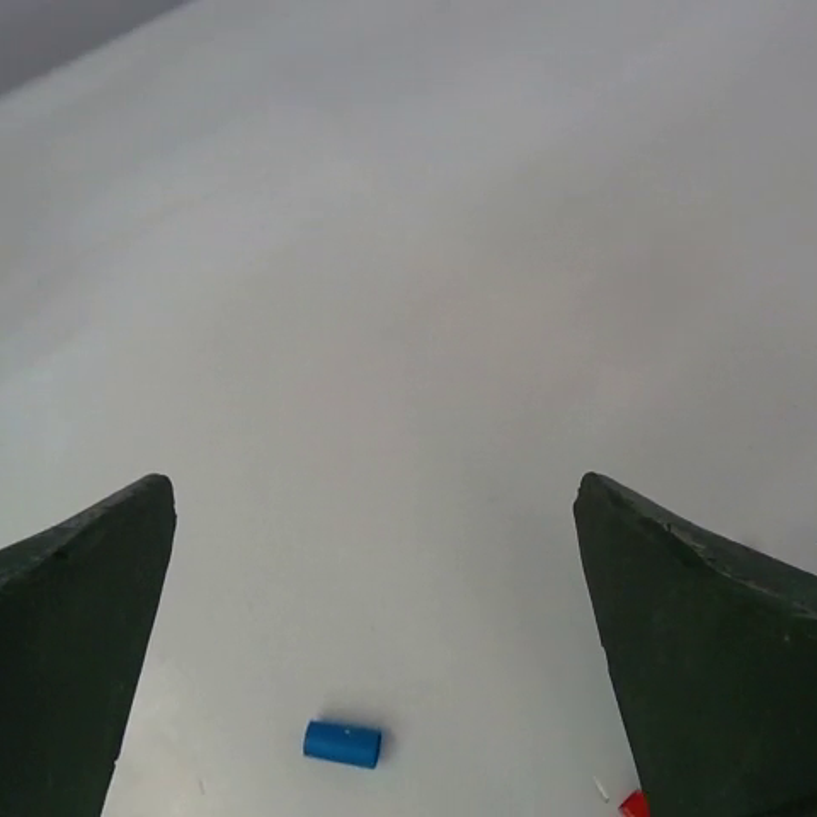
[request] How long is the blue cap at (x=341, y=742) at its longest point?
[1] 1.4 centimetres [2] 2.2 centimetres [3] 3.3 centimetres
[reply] 3
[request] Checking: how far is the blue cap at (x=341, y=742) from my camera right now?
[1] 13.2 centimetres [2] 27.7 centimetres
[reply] 2
